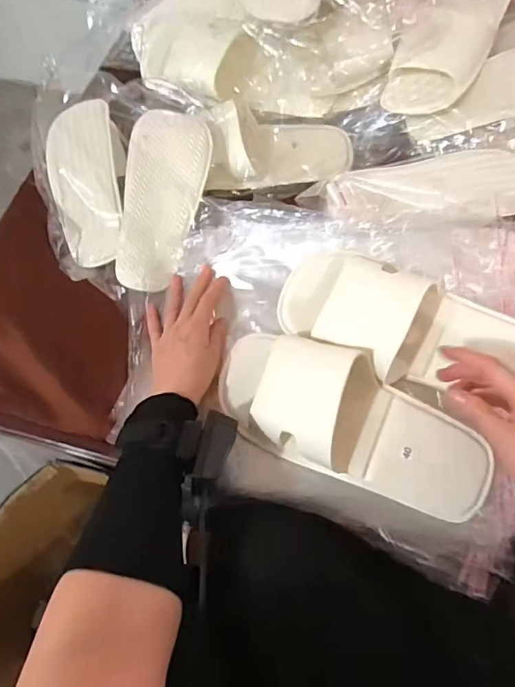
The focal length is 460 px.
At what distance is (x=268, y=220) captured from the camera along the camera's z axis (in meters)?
0.53

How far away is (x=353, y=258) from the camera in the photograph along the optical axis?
18.63 inches

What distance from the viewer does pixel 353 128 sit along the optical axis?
24.64 inches

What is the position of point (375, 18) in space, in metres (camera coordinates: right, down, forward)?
(0.128, -0.350, 0.468)

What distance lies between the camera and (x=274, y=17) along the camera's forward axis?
528 mm

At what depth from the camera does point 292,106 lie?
60.4 cm

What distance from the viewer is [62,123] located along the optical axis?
23.33 inches

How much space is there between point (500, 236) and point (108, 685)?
0.49 m

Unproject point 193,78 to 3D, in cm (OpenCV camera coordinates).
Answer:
(-8.3, -34.9, 58.8)

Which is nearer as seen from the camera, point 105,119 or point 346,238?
point 346,238

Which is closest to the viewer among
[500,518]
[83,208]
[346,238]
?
[500,518]

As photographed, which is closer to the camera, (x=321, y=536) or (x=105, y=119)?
(x=321, y=536)

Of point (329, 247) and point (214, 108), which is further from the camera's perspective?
point (214, 108)

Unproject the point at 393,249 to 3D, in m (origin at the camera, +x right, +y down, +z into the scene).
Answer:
(0.150, -0.103, 0.488)

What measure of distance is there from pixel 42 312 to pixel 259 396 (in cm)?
28.5

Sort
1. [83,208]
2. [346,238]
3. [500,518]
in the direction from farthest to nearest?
[83,208] > [346,238] > [500,518]

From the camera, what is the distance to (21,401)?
0.51m

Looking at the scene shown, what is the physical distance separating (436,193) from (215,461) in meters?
0.39

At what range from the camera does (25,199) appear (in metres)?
0.60

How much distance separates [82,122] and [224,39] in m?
0.21

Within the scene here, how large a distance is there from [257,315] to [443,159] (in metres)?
0.29

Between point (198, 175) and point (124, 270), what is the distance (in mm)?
148

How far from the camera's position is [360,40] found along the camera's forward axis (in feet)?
1.79
